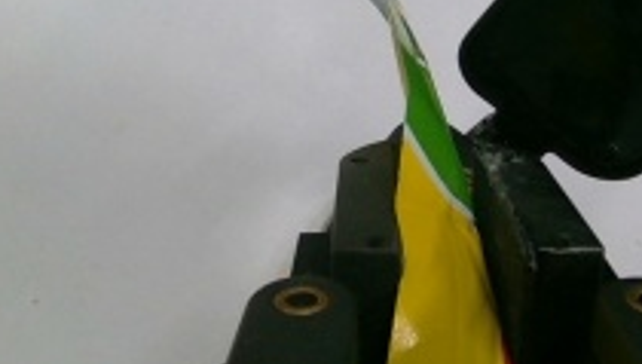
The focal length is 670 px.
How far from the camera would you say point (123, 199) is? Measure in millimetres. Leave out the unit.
269

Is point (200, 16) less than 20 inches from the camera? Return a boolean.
True

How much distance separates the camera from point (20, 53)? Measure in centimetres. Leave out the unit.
27.8

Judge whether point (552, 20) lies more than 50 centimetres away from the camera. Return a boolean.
False

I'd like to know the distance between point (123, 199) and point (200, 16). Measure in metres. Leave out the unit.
0.094

